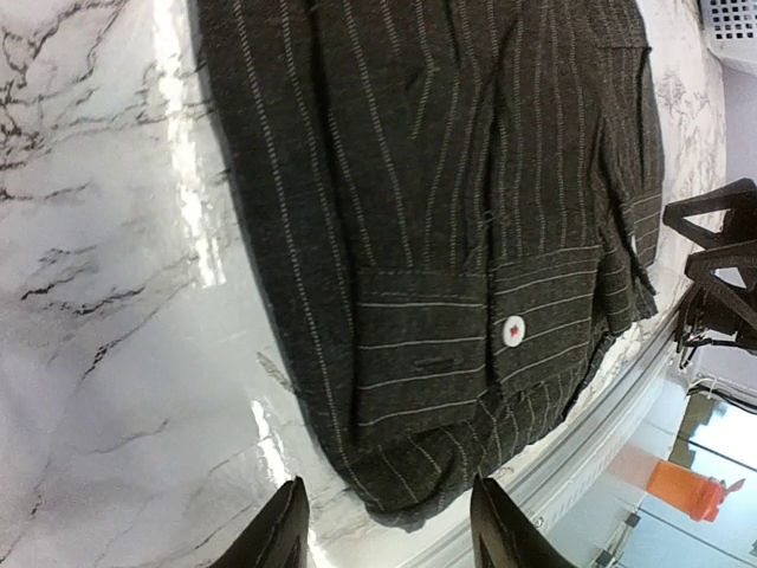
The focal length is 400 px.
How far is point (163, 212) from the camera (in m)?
0.08
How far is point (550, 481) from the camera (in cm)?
24.1
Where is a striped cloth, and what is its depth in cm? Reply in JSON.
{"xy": [445, 160], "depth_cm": 10.5}
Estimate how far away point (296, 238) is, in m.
0.09
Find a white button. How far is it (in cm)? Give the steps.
Position in the image: (513, 331)
Edge pixels: (513, 316), (513, 346)
Size in the image = 346 - 316 = 30 px
Real size: about 1.1 cm
Depth = focal length * real size / size in the image = 400 * 1.1 / 30 = 14.7 cm
